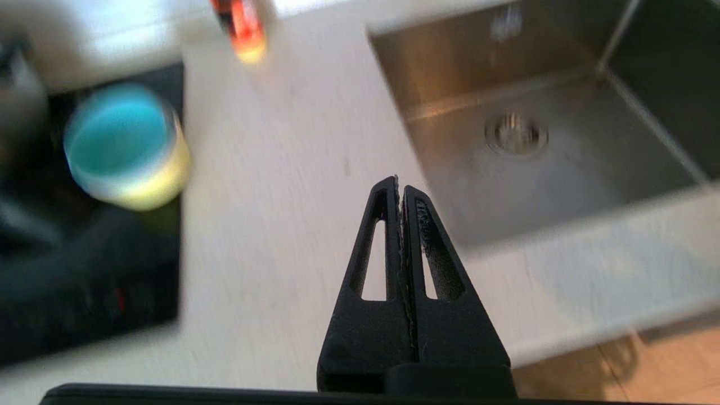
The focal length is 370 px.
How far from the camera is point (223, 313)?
0.36 m

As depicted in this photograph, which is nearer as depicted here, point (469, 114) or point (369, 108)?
point (369, 108)

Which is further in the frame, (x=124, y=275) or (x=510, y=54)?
(x=510, y=54)

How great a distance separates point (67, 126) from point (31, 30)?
0.548ft

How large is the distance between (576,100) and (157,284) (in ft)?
2.54

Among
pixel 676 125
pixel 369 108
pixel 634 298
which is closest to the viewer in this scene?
pixel 634 298

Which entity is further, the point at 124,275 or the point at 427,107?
the point at 427,107

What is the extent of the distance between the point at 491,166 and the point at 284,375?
49.7 cm

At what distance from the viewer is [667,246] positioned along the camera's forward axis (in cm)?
34.4

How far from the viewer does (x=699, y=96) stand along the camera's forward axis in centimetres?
57.0

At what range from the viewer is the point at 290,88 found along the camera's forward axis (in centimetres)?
51.8

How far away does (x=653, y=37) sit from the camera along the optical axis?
62.2 cm

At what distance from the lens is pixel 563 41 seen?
2.212 ft

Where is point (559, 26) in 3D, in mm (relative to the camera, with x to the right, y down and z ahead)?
(360, -320, 647)

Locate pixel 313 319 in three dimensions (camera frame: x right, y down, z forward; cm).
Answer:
(-4.5, 11.0, 35.1)

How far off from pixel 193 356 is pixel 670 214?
493 millimetres

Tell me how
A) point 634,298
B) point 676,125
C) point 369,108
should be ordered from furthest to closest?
point 676,125
point 369,108
point 634,298

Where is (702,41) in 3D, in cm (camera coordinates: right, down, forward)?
(52.1, -24.8, 54.9)

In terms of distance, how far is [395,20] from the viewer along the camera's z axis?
57.8 centimetres

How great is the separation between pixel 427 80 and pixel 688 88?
419 millimetres

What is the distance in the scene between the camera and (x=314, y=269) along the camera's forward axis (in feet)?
1.23

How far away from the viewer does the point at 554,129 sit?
677mm

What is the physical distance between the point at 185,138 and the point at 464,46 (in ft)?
1.58
